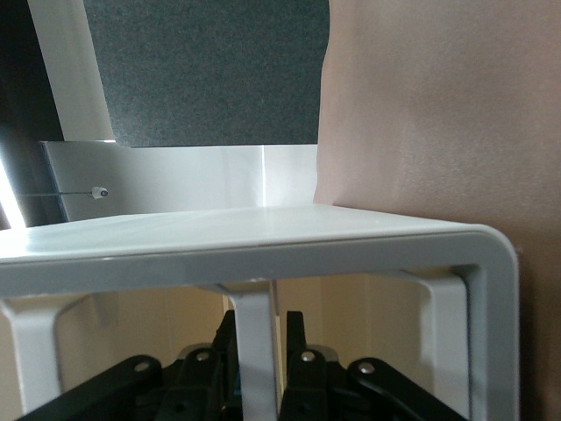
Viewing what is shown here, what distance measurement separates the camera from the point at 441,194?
173mm

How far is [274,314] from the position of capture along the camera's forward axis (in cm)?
11.5

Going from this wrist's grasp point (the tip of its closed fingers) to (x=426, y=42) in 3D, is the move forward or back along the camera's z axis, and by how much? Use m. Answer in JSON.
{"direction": "forward", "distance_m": 0.020}

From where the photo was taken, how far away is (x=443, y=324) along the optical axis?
0.12 m

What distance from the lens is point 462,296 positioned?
115mm

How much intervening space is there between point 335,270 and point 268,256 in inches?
0.86

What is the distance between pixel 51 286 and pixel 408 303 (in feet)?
0.42

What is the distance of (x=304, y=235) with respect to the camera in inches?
4.36

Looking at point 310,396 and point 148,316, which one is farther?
point 148,316

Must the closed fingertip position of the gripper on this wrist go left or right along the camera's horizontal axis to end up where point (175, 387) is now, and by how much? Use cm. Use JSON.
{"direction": "left", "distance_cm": 2.0}

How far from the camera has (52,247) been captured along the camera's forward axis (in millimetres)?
118

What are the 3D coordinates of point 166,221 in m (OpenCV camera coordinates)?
(-0.079, 0.005, 0.232)

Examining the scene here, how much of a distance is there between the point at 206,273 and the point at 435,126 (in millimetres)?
142

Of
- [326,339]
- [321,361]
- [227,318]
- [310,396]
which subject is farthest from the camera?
[326,339]

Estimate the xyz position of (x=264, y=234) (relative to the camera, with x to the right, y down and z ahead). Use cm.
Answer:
(-0.7, 0.7, 12.1)

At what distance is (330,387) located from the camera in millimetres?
108

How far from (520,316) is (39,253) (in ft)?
0.54

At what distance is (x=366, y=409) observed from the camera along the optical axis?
4.11 inches

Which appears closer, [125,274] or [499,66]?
[125,274]

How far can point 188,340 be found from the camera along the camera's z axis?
0.788 ft

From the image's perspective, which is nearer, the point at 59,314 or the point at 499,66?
the point at 59,314

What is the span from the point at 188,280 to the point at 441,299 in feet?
0.28

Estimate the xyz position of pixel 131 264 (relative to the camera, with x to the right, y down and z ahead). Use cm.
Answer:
(-4.6, 1.5, 10.3)

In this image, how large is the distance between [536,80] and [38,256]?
170 millimetres

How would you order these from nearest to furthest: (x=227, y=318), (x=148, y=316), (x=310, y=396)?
(x=310, y=396) < (x=227, y=318) < (x=148, y=316)

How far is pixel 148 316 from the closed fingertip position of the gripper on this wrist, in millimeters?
66

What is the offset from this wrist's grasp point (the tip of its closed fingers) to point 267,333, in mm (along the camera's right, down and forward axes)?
(5, -22, -51)
